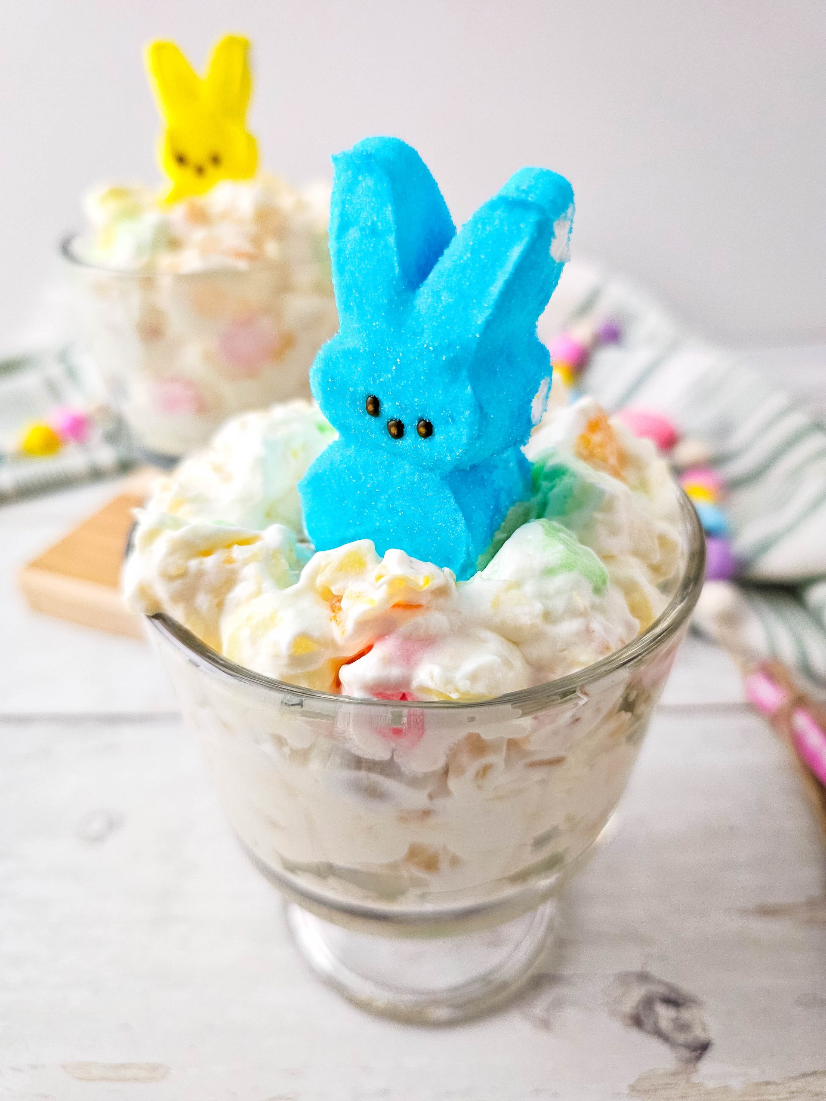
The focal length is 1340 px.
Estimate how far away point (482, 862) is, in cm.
23.9
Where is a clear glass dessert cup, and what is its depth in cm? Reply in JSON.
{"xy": [426, 809], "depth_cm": 22.5}
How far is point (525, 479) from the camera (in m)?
0.26
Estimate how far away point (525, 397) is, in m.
0.24
